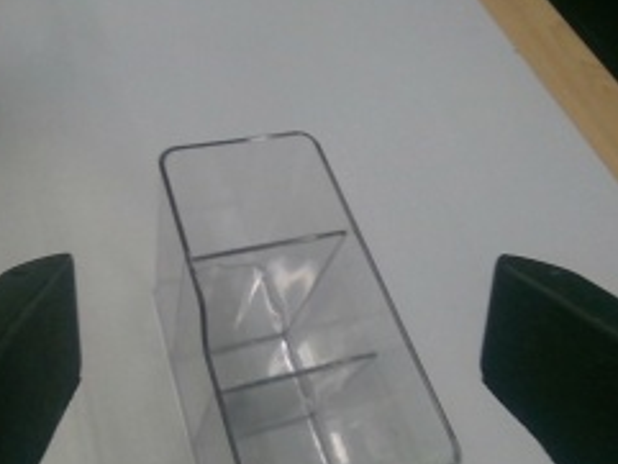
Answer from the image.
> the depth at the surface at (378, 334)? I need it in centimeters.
Estimated at 19.5 cm.
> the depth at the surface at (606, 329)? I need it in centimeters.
Estimated at 8.7 cm.
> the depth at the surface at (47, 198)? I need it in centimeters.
Estimated at 28.7 cm.
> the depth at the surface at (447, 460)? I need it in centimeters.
Estimated at 16.5 cm.
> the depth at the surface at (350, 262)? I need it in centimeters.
Estimated at 20.4 cm.
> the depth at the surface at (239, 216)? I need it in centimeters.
Estimated at 23.7 cm.
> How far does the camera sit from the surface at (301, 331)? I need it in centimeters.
Its depth is about 27.0 cm.
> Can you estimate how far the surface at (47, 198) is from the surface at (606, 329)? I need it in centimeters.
roughly 27.4 cm
